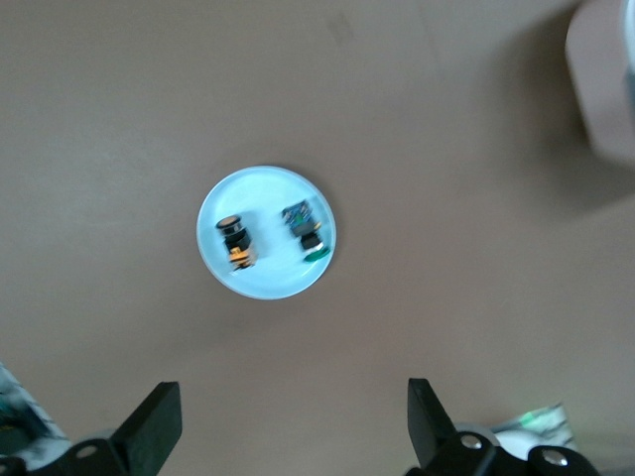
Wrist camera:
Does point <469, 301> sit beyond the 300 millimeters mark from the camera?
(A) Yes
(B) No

A

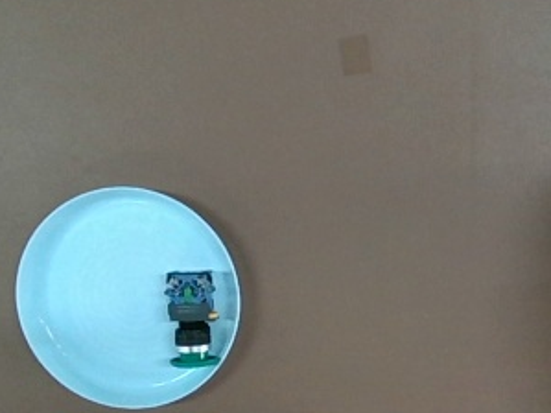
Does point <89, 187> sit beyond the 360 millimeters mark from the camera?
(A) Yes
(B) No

A

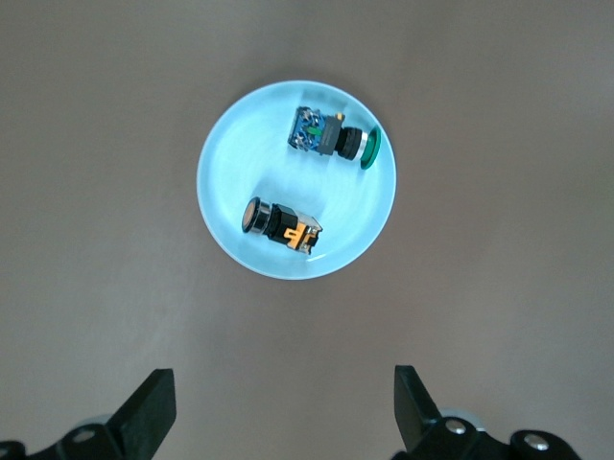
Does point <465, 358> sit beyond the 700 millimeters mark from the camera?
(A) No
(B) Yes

A

